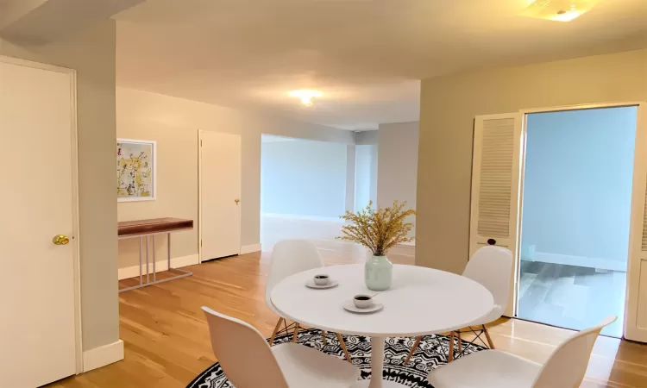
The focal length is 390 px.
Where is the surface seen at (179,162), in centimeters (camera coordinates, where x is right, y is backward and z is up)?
(-203, -545, 44)

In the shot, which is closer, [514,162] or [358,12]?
[358,12]

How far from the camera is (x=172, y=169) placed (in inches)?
211

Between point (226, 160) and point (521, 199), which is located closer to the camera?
point (521, 199)

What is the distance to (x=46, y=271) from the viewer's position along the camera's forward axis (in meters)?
2.40

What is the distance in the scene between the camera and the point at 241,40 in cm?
294

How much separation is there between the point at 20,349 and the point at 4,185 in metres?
0.98

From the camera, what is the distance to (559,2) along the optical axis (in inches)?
80.4

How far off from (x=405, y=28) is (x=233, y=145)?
408 centimetres

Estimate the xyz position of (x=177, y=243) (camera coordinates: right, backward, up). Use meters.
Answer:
(-2.06, -5.46, -0.70)

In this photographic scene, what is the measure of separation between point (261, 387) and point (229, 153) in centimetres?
504

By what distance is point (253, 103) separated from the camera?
5.67 metres

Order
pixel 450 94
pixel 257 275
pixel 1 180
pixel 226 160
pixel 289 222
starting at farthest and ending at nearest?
pixel 289 222, pixel 226 160, pixel 257 275, pixel 450 94, pixel 1 180

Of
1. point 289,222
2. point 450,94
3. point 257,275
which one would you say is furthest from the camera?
point 289,222

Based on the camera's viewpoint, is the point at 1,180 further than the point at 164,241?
No

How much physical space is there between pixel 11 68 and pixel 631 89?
4419mm

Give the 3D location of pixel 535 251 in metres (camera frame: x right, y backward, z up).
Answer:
(3.75, -6.85, -1.02)

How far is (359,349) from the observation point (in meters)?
2.96

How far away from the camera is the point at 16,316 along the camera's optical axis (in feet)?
7.52

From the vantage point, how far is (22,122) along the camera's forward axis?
7.48ft

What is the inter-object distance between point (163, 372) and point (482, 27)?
3199 millimetres

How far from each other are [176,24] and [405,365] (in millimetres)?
2854

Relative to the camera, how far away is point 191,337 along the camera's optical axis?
10.5 feet
